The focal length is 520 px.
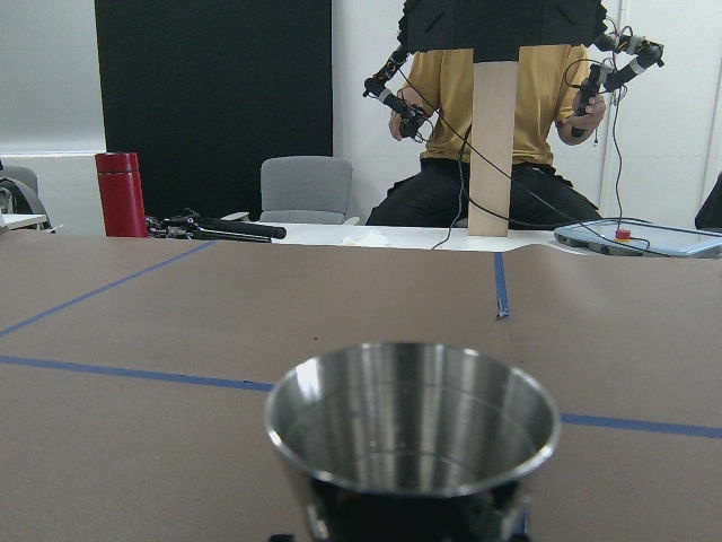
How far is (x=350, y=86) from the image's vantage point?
8.119 feet

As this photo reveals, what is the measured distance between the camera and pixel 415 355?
0.359 feet

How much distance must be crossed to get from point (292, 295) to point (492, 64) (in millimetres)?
890

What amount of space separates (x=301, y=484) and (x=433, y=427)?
0.040 meters

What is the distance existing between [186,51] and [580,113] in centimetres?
189.9

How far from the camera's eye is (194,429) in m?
0.294

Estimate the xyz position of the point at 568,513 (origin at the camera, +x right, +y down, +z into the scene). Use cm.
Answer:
(8.9, 10.4, 22.6)

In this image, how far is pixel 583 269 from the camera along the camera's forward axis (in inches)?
23.39

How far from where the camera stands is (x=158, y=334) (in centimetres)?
42.8

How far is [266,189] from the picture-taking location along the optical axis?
2428 mm

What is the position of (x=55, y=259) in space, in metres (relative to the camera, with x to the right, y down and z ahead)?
(-0.397, -0.019, 0.681)

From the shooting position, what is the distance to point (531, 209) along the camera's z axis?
1466 millimetres

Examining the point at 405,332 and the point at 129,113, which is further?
the point at 129,113

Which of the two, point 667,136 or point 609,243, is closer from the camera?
point 609,243

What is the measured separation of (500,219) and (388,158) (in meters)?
1.373

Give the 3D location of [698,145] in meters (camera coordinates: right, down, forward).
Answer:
(1.478, -0.564, 2.289)

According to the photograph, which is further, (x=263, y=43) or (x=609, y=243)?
(x=263, y=43)

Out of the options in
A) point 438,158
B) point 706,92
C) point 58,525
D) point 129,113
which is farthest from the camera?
point 129,113

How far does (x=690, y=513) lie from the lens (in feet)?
0.737

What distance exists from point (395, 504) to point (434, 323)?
1.244ft

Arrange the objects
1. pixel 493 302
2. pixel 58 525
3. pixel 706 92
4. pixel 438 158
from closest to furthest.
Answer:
pixel 58 525 < pixel 493 302 < pixel 438 158 < pixel 706 92

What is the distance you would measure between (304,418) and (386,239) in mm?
1088

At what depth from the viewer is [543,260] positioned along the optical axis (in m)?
0.629
